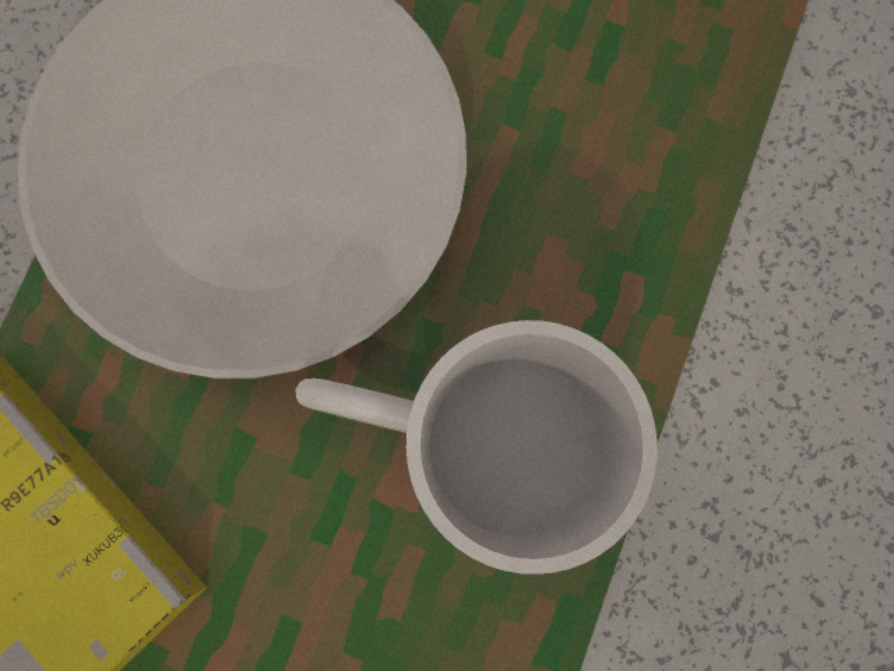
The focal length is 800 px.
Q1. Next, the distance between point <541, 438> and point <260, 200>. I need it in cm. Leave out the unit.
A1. 14

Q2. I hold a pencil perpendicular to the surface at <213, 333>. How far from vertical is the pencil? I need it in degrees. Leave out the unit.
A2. 35

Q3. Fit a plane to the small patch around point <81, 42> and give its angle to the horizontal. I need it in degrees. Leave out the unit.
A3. 33

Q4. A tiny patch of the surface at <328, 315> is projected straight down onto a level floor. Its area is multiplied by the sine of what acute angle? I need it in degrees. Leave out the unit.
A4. 55

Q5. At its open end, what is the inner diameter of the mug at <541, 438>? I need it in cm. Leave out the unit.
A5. 7

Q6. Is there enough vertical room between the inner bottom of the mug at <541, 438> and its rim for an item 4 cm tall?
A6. yes

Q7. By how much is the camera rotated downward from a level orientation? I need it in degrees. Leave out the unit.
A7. 81

